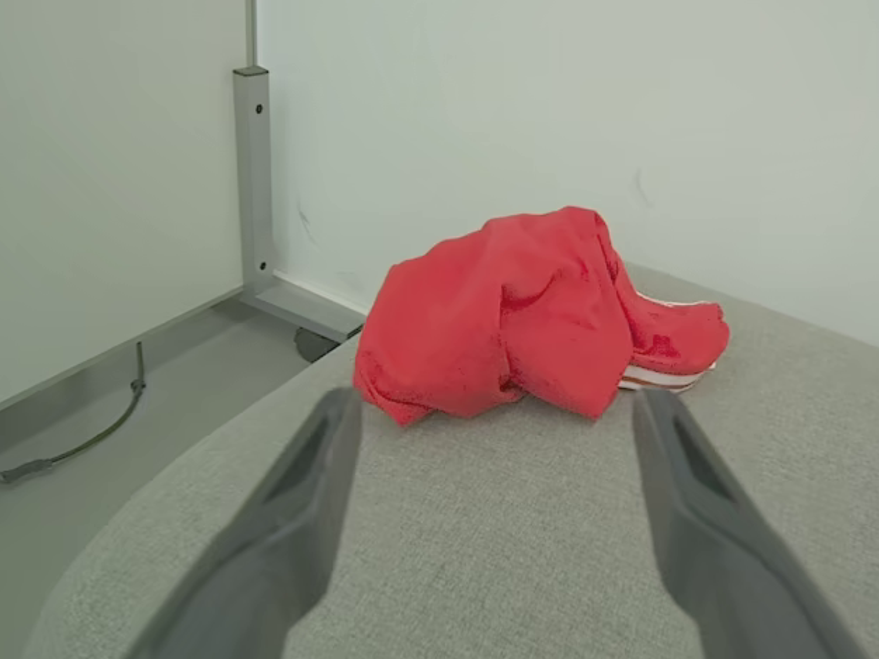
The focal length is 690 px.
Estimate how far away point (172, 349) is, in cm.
95.9
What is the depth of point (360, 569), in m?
0.290
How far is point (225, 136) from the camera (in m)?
0.831
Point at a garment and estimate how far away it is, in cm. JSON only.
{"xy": [525, 315], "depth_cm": 36.2}
